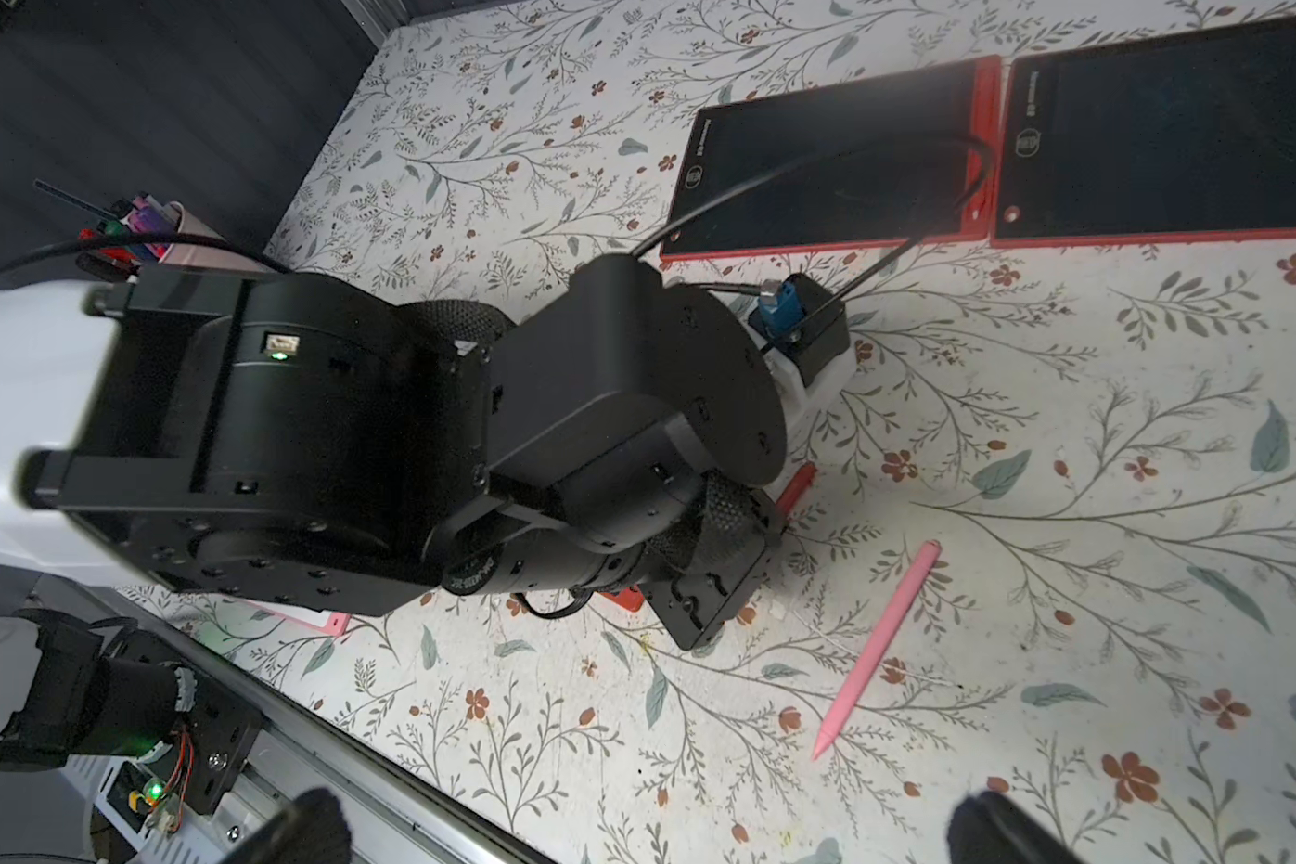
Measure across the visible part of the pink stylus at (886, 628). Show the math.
Real size ~ 12.1 cm
Edge pixels: (812, 758), (936, 542)
Size in the image = sqrt((936 - 812)**2 + (758 - 542)**2) = 249 px
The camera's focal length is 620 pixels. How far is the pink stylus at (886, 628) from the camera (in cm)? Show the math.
Depth = focal length * real size / size in the image = 620 * 12.1 / 249 = 30.1 cm
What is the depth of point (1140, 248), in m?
0.339
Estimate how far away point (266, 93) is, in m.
0.735
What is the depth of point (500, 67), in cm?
66.5
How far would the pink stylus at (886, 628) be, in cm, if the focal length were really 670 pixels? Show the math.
Depth = focal length * real size / size in the image = 670 * 12.1 / 249 = 32.6 cm
